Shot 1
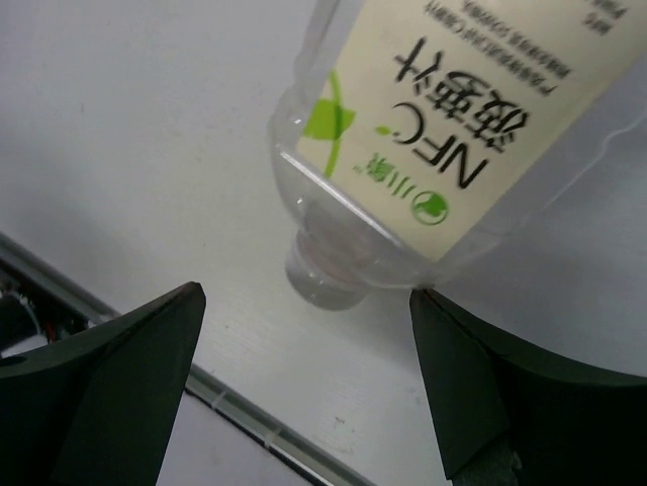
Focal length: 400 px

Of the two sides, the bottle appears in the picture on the right.
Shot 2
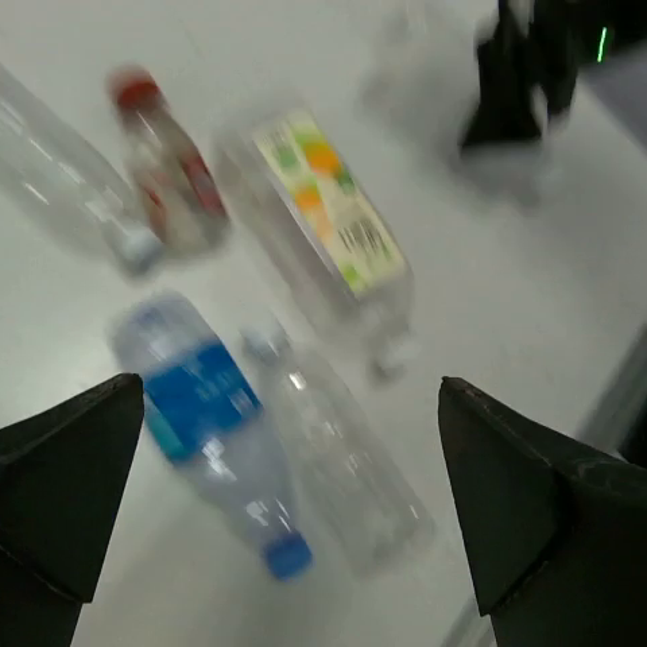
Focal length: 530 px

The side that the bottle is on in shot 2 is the left.
